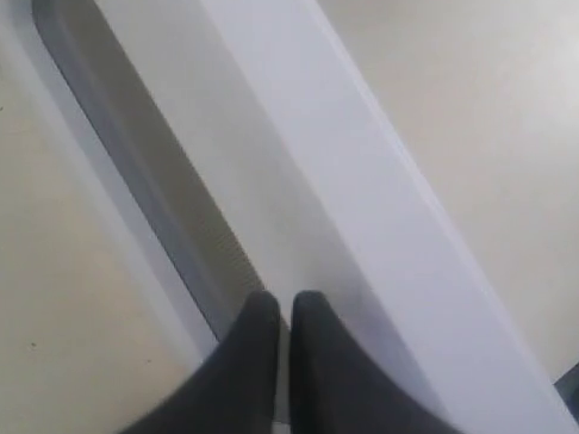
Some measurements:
1. Let me know the depth of pixel [478, 116].
A: 23.3 centimetres
B: 11.6 centimetres
C: 46.8 centimetres
C: 46.8 centimetres
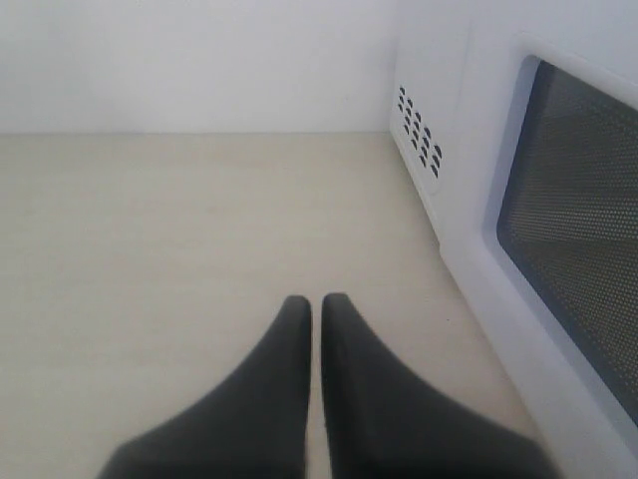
2. Let me know the depth of pixel [265, 243].
A: 43.9 centimetres
B: 67.0 centimetres
C: 102.3 centimetres
D: 156.2 centimetres
A: 43.9 centimetres
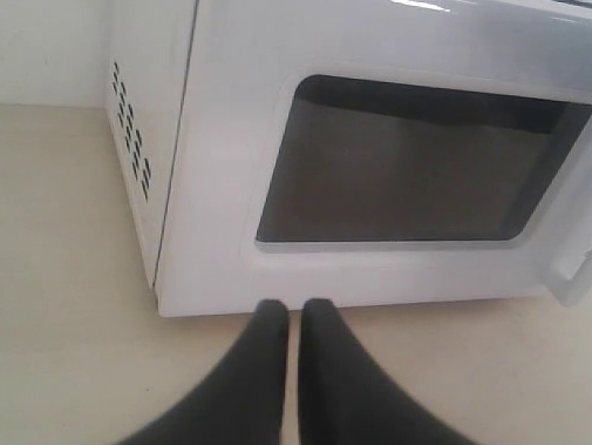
3. Let me know the depth of pixel [137, 7].
A: 14.8 centimetres
B: 24.7 centimetres
C: 41.1 centimetres
C: 41.1 centimetres
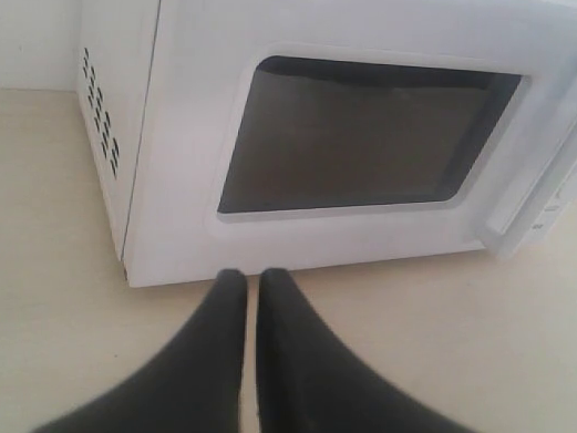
4. Let me know the depth of pixel [71, 269].
A: 58.4 centimetres
B: 38.3 centimetres
B: 38.3 centimetres
